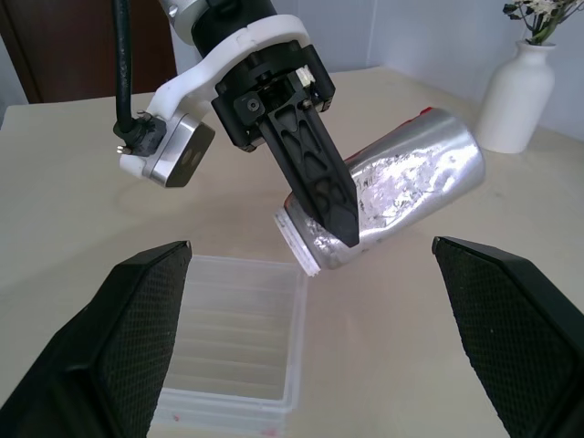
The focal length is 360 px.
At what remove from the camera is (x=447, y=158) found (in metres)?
0.183

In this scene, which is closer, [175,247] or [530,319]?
[530,319]

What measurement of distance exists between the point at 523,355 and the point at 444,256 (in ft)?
0.119

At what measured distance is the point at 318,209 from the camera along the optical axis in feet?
0.571

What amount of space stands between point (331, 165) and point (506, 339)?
0.112m

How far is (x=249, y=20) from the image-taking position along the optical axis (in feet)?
0.545

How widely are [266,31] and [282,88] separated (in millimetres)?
25

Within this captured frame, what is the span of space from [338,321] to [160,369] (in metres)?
0.203

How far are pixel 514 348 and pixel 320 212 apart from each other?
11.3 centimetres

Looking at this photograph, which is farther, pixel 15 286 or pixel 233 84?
pixel 15 286

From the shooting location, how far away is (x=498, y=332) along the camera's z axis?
0.072 meters

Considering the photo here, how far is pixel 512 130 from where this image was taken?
0.514 m

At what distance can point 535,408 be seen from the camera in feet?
0.204

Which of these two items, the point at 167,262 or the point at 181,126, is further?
the point at 181,126

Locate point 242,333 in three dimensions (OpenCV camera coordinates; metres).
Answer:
(-0.030, 0.082, 0.254)

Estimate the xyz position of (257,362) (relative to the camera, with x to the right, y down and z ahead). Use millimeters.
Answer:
(-18, 95, 234)

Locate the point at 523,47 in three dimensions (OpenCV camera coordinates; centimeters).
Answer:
(32.7, -23.3, 48.2)

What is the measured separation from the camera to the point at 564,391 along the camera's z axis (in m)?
0.056

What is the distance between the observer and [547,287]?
67 mm

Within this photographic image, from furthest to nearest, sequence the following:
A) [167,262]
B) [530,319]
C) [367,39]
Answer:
[367,39] → [167,262] → [530,319]

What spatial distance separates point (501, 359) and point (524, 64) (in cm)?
55.7

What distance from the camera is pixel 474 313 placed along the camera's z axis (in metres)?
0.082

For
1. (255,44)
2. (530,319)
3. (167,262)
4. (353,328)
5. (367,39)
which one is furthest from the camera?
(367,39)
